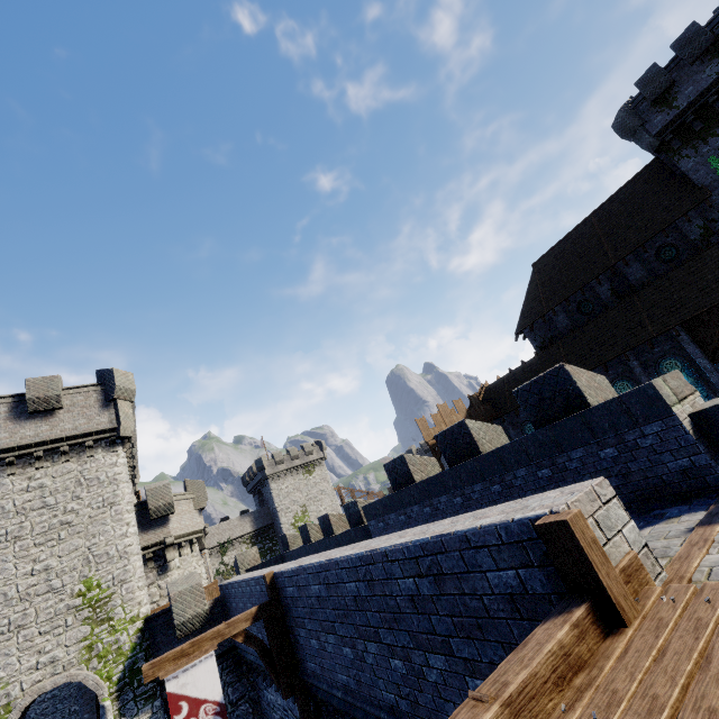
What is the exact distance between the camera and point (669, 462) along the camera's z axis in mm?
5484

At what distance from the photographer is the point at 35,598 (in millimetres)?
15312

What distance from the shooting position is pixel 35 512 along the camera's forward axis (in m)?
16.6

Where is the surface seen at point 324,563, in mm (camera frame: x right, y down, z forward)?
(-738, 4249, 7492)

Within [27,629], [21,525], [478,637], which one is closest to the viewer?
[478,637]

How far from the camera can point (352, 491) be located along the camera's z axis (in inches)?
2414

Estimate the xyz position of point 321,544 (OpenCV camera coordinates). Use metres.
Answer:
(-1.77, 8.68, 16.89)

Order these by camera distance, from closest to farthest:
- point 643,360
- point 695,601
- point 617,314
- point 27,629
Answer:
point 695,601 → point 27,629 → point 643,360 → point 617,314

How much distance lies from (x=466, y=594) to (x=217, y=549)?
53.9 m

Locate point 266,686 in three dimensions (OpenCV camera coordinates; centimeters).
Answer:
(-377, 1332, 1462)

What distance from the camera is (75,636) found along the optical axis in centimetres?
1528

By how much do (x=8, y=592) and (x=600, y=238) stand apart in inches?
1611

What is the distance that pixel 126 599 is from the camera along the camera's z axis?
16.5 m

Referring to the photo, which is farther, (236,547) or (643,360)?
(236,547)

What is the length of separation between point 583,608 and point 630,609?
1.34ft

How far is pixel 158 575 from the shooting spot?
2114cm

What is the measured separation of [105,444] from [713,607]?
76.6ft

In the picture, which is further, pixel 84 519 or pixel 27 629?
pixel 84 519

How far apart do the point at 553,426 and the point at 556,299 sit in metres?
27.3

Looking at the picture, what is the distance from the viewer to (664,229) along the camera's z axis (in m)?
24.0

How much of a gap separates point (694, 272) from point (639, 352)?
17.9ft

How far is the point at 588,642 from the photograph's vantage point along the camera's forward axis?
263 centimetres

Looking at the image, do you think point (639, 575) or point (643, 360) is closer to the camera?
point (639, 575)
